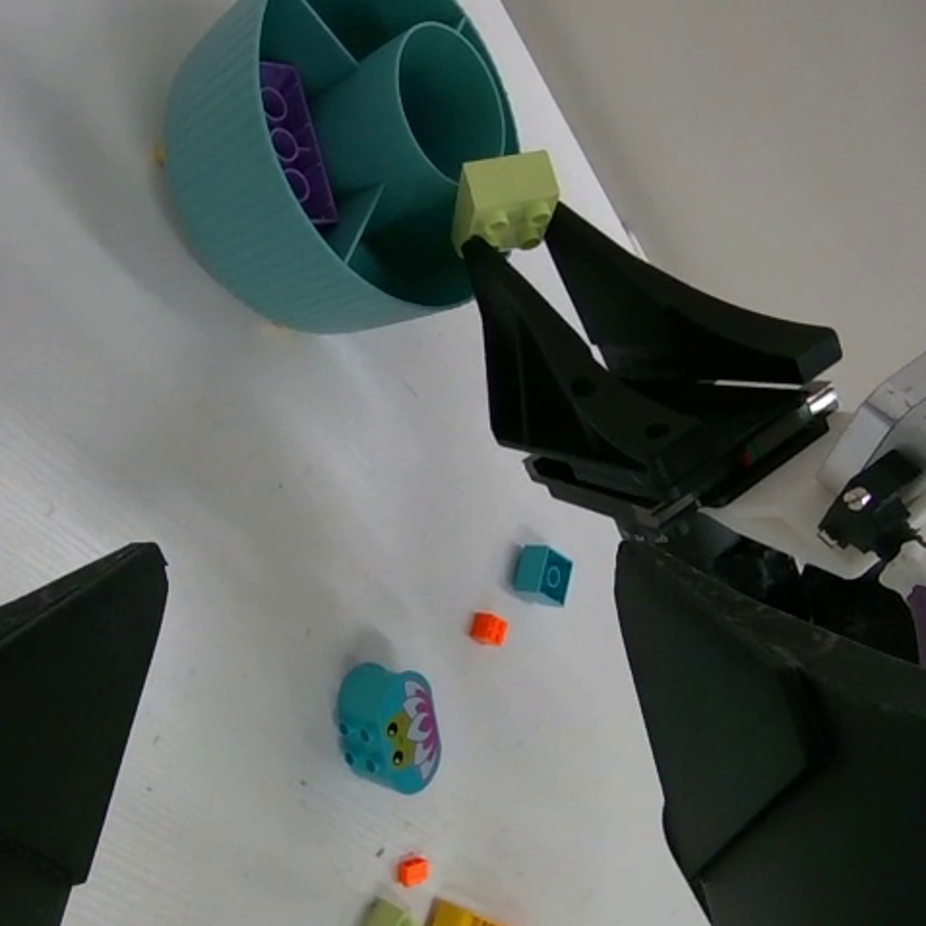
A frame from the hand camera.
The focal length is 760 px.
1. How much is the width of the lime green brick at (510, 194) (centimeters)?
3.5
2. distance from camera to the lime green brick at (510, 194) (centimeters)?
26.8
